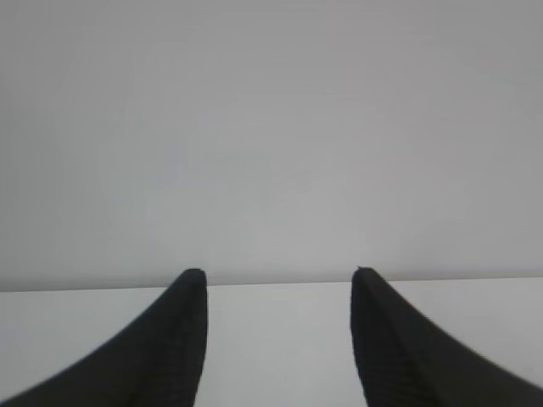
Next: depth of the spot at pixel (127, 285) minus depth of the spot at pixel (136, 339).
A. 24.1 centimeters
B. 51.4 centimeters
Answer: B
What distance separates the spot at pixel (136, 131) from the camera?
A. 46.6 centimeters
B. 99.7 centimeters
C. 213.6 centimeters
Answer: A
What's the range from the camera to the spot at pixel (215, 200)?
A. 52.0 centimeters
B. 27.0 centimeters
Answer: A
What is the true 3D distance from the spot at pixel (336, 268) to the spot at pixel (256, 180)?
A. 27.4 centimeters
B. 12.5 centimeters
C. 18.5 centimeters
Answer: C
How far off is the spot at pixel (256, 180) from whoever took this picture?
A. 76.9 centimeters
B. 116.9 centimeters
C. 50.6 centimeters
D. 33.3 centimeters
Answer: C
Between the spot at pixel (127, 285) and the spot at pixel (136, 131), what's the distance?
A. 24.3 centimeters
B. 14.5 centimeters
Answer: A
